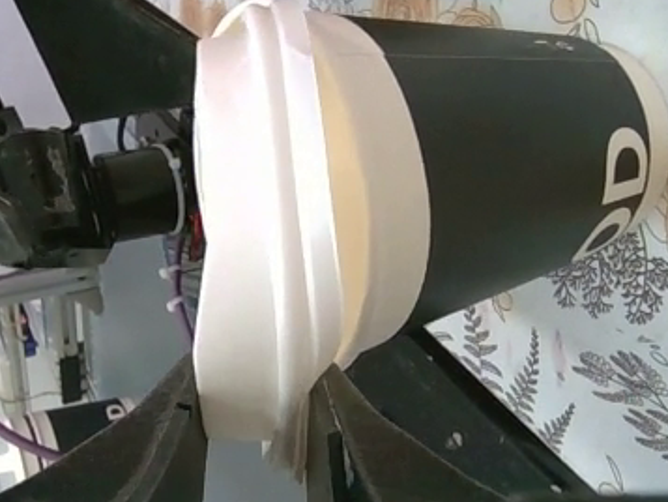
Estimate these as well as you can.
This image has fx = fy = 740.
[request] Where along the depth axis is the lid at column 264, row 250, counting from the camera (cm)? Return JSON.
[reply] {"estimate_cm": 12.3}
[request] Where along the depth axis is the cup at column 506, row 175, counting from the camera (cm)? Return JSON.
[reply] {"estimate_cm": 16.5}
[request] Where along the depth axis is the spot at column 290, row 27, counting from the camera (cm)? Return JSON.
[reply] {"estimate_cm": 13.7}
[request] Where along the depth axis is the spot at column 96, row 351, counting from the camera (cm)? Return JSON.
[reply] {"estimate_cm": 90.8}
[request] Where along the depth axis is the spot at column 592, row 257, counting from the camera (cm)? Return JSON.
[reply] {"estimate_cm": 23.8}
